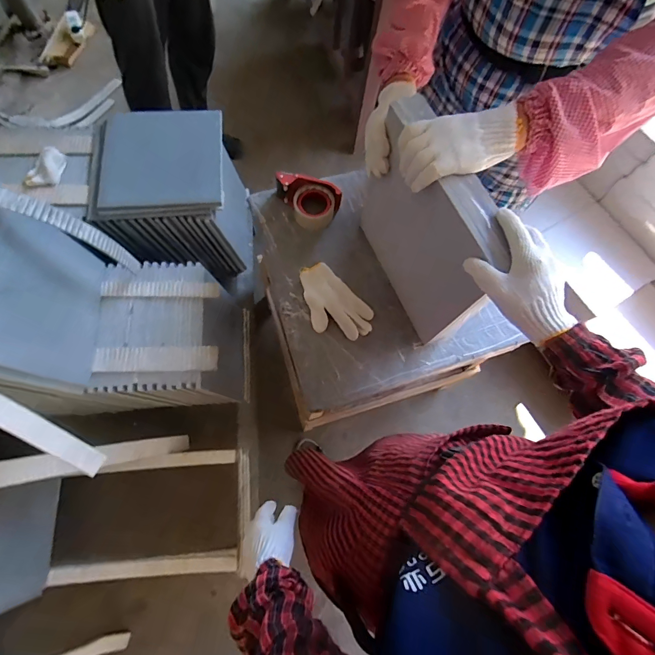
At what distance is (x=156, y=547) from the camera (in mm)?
1087

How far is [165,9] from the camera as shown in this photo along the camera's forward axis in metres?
1.102

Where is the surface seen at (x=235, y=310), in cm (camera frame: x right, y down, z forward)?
(-28.7, -5.4, 113.4)

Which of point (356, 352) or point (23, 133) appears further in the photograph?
point (23, 133)

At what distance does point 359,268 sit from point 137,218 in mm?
602

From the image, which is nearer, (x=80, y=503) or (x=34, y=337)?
(x=34, y=337)

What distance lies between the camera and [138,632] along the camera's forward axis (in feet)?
3.297

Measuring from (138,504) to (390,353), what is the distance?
0.917m

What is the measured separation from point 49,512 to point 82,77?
1.917 metres

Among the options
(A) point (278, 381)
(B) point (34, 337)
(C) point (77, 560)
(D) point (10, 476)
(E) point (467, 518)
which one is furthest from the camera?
(A) point (278, 381)

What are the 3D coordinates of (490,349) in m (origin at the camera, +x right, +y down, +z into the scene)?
(0.327, 0.044, 0.730)

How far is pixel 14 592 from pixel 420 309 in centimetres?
111.6

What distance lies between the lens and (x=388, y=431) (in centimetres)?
129.5

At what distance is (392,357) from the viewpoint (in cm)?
71.4

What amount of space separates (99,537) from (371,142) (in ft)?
3.969

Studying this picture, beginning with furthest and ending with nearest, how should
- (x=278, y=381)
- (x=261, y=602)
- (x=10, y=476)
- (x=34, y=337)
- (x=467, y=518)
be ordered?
(x=278, y=381) → (x=10, y=476) → (x=34, y=337) → (x=261, y=602) → (x=467, y=518)

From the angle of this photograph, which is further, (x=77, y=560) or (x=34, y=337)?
(x=77, y=560)

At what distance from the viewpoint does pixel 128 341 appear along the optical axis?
0.830 m

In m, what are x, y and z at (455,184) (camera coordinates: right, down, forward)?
(0.168, -0.188, 0.475)

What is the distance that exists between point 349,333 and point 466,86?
0.505 meters

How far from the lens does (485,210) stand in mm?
464

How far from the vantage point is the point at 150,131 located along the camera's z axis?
99.2 centimetres

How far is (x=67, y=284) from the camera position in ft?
2.508
